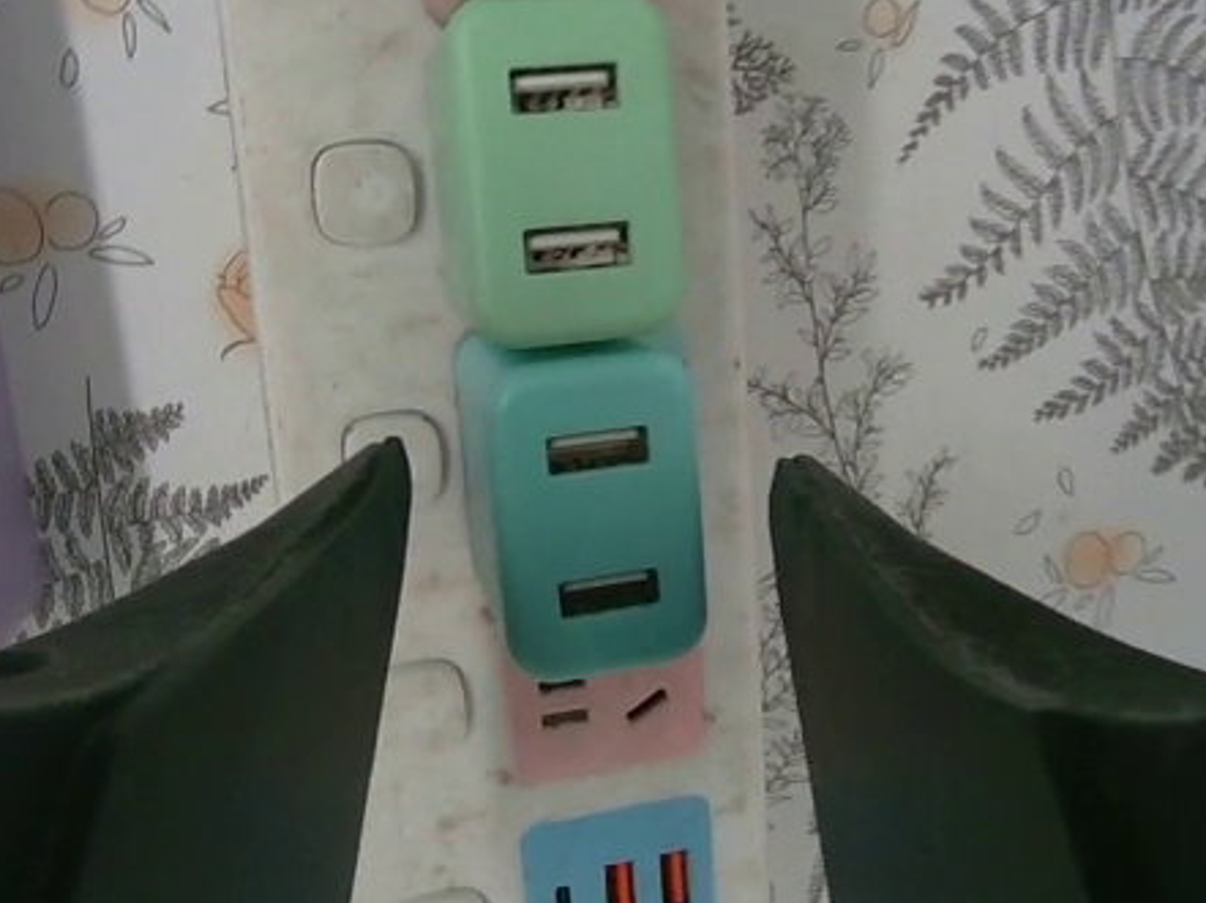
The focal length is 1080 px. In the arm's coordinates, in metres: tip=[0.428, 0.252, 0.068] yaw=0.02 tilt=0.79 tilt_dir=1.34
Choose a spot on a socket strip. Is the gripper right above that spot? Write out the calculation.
Socket strip: at (331, 34)
Where the gripper would land: (587, 474)
Error right in the picture ≈ -0.034 m
Error up in the picture ≈ 0.062 m
Picture right, in the arm's axes = (cos(yaw), sin(yaw)) = (cos(0.02), sin(0.02)) = (1.000, 0.020)
Picture up, in the arm's axes = (-sin(yaw), cos(yaw)) = (-0.020, 1.000)
Move = error right * picture right + error up * picture up = -0.034 * (1.000, 0.020) + 0.062 * (-0.020, 1.000) = (-0.035, 0.061) m
Goal = tip + move = (0.428, 0.252) + (-0.035, 0.061) = (0.393, 0.313) m
Length of the move = sqrt((-0.035)^2 + 0.061^2) = 0.070 m
Lined up (within 0.02 m)? 0.070 >= 0.02, so no
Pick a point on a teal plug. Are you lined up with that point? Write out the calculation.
Teal plug: at (579, 437)
Where the gripper would land: (587, 474)
Error right in the picture ≈ -0.006 m
Error up in the picture ≈ 0.009 m
Picture right, in the arm's axes = (cos(yaw), sin(yaw)) = (cos(0.02), sin(0.02)) = (1.000, 0.020)
Picture up, in the arm's axes = (-sin(yaw), cos(yaw)) = (-0.020, 1.000)
Move = error right * picture right + error up * picture up = -0.006 * (1.000, 0.020) + 0.009 * (-0.020, 1.000) = (-0.006, 0.009) m
Goal = tip + move = (0.428, 0.252) + (-0.006, 0.009) = (0.422, 0.261) m
Length of the move = sqrt((-0.006)^2 + 0.009^2) = 0.011 m
Lined up (within 0.02 m)? 0.011 < 0.02, so yes
